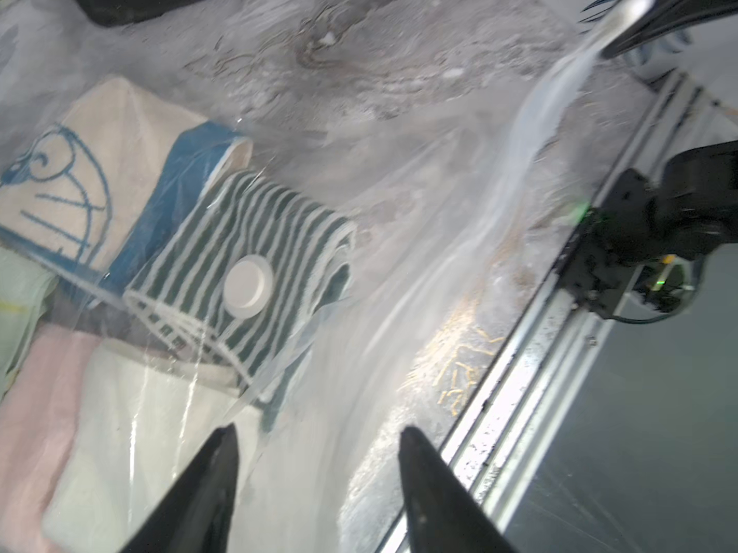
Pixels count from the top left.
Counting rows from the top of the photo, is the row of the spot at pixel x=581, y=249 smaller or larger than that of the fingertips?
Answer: smaller
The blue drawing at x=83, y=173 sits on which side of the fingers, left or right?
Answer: left
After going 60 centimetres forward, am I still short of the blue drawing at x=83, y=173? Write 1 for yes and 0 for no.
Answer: 0
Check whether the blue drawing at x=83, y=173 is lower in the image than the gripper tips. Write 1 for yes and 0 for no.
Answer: 0
